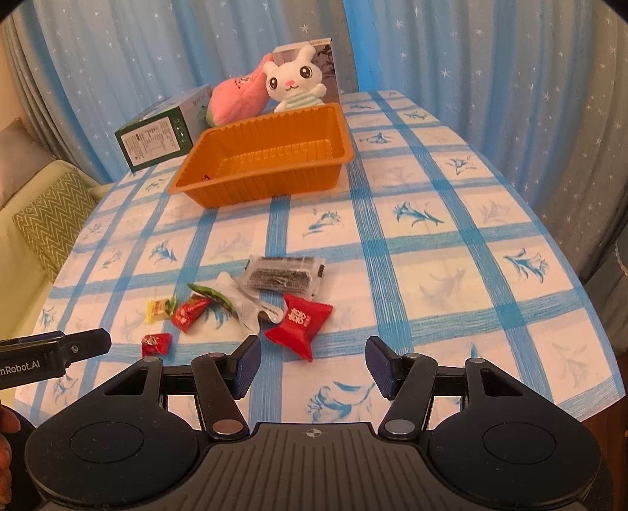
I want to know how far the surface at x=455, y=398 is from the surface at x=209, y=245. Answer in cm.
Approx. 34.4 centimetres
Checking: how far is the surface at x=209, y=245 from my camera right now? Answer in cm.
Approx. 38.5 centimetres
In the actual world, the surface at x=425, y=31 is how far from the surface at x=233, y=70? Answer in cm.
Approx. 60.9 centimetres
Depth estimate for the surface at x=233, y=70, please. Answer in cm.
Approx. 77.5 centimetres
